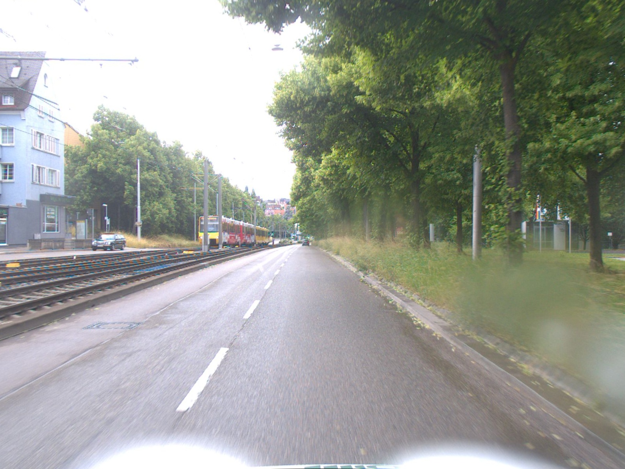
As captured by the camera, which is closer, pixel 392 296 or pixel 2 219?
pixel 392 296

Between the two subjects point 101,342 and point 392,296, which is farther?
point 392,296

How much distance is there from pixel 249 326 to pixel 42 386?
14.8 ft

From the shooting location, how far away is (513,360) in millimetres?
7183

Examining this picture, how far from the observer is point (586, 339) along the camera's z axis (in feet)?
19.5

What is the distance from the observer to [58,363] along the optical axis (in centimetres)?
730

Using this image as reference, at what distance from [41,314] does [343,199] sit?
42151 millimetres

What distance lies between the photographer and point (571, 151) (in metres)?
18.7

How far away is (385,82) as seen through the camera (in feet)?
49.2

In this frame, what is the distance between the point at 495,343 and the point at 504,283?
3.24 ft

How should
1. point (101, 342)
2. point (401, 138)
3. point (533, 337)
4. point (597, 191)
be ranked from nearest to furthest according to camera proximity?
point (533, 337) → point (101, 342) → point (401, 138) → point (597, 191)

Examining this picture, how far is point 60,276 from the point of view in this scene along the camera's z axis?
20.2 meters

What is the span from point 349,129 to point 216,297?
438 inches

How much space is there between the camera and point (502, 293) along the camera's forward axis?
355 inches

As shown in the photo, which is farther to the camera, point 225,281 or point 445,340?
point 225,281

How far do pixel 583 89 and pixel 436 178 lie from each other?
11.8m

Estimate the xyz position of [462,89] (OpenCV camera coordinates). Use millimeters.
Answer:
(3619, -3324, 15117)

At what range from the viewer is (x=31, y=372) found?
6834 mm

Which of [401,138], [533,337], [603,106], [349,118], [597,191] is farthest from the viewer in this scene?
[597,191]

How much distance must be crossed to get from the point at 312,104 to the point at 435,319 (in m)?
10.6

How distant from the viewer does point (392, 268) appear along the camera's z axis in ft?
59.2

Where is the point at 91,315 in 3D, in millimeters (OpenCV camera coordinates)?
(-3973, 1377, 11388)

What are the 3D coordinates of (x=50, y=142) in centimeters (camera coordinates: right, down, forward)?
(-2552, -861, 6191)
